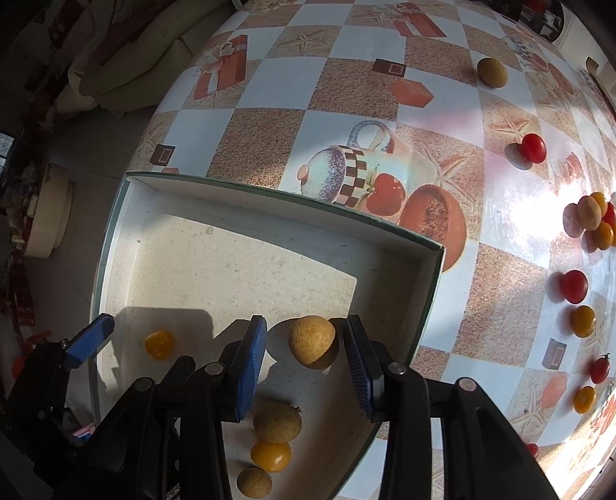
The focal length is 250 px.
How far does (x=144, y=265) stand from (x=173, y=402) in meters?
0.14

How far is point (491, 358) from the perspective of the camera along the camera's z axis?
106 millimetres

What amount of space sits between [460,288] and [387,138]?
102 millimetres

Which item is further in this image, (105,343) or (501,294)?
(105,343)

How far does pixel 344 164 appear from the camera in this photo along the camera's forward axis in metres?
0.14

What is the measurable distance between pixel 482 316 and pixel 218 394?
139mm

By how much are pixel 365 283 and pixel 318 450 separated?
11.4cm

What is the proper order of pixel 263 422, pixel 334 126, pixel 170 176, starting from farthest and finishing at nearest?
pixel 334 126 > pixel 170 176 > pixel 263 422

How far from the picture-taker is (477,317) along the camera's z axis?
0.11 metres

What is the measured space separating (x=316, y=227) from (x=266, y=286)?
45mm

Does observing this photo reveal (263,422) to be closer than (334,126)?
Yes

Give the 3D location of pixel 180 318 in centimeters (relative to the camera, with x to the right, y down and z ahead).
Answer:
(-8.9, 4.7, 15.0)

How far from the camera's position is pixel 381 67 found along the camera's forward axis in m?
0.15

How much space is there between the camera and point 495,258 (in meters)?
0.11

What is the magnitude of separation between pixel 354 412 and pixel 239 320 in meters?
0.09

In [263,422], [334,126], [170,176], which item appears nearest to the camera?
[263,422]

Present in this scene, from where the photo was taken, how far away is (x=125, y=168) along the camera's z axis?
40.26 inches

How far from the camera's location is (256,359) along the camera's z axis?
9.6 centimetres

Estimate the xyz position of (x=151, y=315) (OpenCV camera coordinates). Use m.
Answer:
(-0.122, 0.050, 0.157)

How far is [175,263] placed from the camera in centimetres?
15.7

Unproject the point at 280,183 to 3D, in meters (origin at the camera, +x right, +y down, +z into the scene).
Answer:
(-0.018, -0.042, 0.152)

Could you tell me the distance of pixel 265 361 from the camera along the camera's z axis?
0.13 m

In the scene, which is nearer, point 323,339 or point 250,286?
point 323,339
